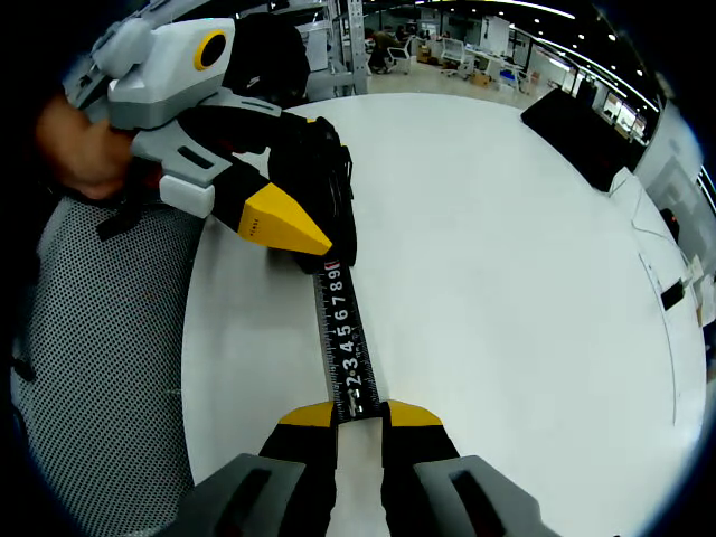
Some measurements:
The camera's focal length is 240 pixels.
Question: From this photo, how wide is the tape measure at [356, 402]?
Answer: My estimate is 2.2 cm.

